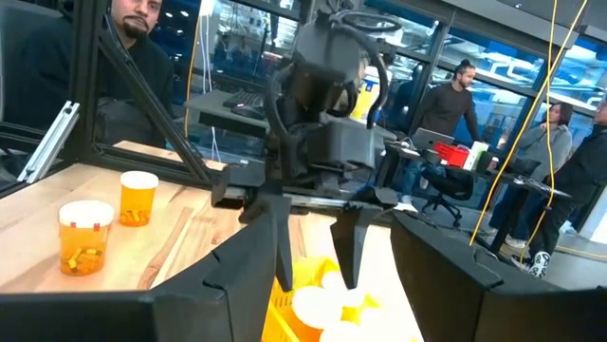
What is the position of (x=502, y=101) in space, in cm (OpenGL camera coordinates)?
(224.6, 81.0, -355.4)

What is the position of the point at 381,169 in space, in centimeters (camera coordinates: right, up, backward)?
(65.0, 1.2, -276.2)

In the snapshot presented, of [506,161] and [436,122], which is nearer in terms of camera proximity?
[506,161]

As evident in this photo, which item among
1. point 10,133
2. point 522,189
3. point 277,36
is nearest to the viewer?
point 10,133

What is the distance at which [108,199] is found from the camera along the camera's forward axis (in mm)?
464

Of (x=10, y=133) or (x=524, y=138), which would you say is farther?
(x=524, y=138)

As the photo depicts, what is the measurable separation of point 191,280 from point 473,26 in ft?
13.456

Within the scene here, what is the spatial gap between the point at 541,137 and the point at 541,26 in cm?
160.5

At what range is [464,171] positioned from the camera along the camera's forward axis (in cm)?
234.0

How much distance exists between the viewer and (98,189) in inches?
19.00

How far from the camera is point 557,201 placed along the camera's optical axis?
2476 millimetres

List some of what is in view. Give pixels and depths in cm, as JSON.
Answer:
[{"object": "table", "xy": [180, 215], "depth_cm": 48.1}]

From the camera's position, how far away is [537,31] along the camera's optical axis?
331.1 cm

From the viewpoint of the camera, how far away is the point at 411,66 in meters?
3.466

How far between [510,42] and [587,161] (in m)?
1.670

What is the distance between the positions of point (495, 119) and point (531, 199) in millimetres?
1268

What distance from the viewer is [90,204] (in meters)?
0.319

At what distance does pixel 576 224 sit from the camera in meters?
3.640
